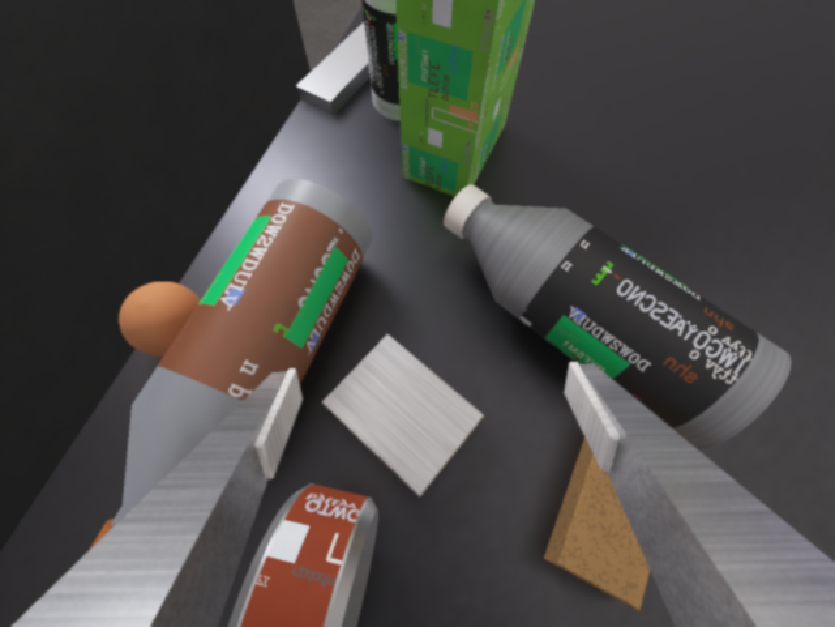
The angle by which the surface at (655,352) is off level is 38°.
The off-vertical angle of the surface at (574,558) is 90°.
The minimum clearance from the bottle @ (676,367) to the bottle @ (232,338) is 0.044 m.
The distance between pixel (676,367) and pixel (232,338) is 0.203 m.
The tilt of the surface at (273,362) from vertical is 39°.
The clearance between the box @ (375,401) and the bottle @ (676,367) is 0.055 m.
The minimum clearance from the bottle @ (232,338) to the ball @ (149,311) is 0.007 m.
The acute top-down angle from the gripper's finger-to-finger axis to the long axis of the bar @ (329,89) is 58°.
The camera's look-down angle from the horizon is 66°.
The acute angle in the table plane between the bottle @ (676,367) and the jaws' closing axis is 43°.
